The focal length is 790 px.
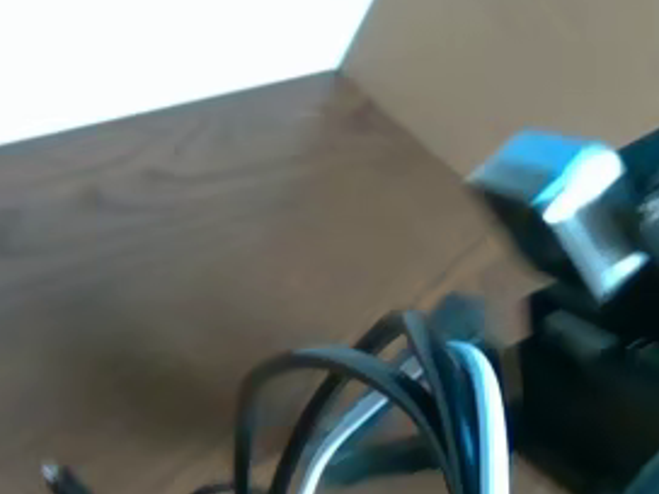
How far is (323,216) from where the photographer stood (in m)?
0.819

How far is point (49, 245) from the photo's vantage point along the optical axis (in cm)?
63.9

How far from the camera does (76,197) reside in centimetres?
69.2

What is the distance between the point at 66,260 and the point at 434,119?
534mm

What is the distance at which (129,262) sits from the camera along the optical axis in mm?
659

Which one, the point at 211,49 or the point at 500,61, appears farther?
the point at 500,61

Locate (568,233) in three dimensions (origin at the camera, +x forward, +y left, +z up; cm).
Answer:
(20.7, -6.5, 0.4)

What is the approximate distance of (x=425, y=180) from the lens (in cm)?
96.7

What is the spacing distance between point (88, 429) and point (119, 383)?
0.149 ft

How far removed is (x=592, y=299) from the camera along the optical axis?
0.773 feet

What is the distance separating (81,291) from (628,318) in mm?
470

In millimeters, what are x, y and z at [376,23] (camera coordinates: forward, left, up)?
(1030, -65, 281)

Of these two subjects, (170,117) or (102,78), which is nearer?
(102,78)

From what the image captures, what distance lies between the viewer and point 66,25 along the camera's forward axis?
66.6 cm

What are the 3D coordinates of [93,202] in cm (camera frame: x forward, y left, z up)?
(69.5, 18.5, 3.4)

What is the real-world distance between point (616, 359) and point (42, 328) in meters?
0.448

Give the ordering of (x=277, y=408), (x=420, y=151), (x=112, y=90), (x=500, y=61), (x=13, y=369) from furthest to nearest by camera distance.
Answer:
(x=420, y=151)
(x=500, y=61)
(x=112, y=90)
(x=277, y=408)
(x=13, y=369)

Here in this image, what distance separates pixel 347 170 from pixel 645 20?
1.210ft

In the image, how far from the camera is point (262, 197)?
0.798 meters

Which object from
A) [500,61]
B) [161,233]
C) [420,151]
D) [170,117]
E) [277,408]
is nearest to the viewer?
[277,408]

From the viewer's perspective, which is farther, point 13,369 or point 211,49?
point 211,49

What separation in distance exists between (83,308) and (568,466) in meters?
0.432

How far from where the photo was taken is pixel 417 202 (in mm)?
927
